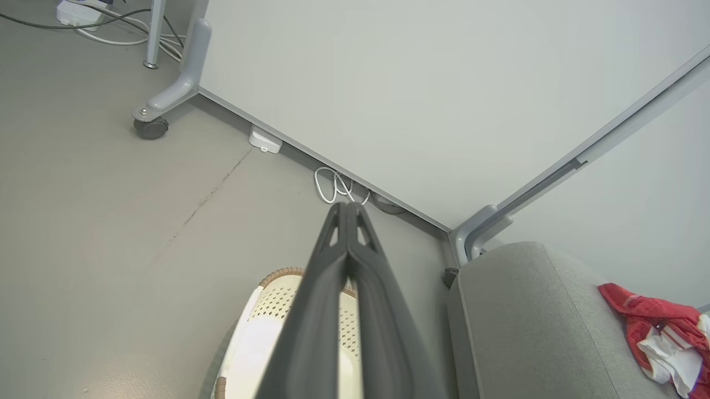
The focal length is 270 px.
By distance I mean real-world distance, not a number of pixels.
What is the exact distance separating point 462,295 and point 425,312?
12.3cm

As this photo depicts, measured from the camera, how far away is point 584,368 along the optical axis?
397 millimetres

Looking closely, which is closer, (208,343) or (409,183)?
(208,343)

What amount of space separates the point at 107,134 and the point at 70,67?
0.246 metres

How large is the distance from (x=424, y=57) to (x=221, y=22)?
47.5 centimetres

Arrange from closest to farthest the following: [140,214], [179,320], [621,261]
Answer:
1. [179,320]
2. [140,214]
3. [621,261]

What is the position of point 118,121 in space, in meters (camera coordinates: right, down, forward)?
(-0.539, -0.160, 0.599)

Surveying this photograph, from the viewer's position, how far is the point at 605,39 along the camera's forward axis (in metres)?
0.551

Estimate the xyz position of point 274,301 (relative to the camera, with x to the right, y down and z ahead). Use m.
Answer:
(-0.138, 0.191, 0.466)

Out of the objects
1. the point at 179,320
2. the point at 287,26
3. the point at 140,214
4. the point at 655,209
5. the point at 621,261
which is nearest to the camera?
the point at 179,320

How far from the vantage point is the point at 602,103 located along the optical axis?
63.5 centimetres

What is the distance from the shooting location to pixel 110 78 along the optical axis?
66.4 cm

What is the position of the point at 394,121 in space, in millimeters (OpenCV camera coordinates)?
(106, -187, 718)

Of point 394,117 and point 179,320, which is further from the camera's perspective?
point 394,117

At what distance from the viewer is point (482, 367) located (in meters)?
0.523

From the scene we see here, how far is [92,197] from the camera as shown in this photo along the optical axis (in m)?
0.471

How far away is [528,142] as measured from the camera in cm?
71.9

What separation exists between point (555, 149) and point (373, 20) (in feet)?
1.927

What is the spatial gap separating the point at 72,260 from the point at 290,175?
0.495 metres

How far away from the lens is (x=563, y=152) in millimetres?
725

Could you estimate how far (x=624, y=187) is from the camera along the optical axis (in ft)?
2.487

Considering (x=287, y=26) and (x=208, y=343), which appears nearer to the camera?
(x=208, y=343)

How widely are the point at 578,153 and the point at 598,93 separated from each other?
0.554 ft
